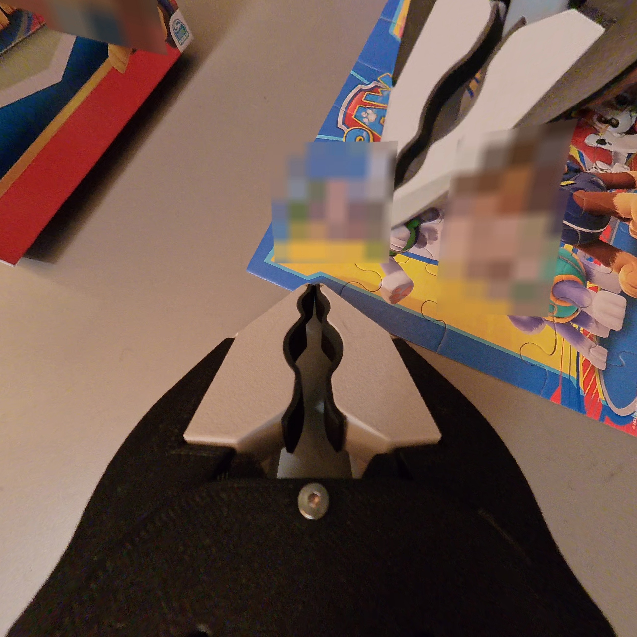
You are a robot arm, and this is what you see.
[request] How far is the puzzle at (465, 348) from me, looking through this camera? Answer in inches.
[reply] 5.9 inches.
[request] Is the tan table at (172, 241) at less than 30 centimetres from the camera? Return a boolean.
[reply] True
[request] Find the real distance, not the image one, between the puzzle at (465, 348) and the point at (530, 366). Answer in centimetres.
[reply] Close to 3.7 centimetres.
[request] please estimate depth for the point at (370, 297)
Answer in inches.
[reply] The camera is 6.1 inches from the point at (370, 297).
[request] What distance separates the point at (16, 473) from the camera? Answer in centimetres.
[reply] About 13.0 centimetres from the camera.
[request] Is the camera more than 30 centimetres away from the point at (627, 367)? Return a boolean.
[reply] False
